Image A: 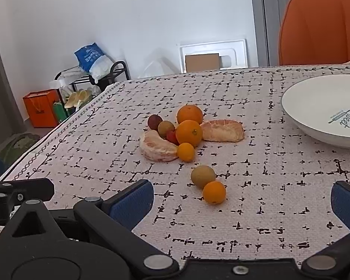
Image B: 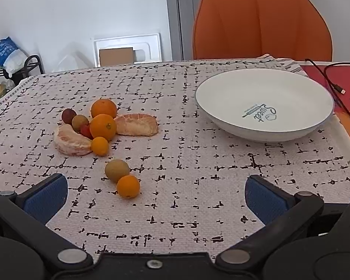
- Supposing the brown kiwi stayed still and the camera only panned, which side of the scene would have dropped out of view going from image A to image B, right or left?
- Left
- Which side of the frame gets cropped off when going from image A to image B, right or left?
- Left
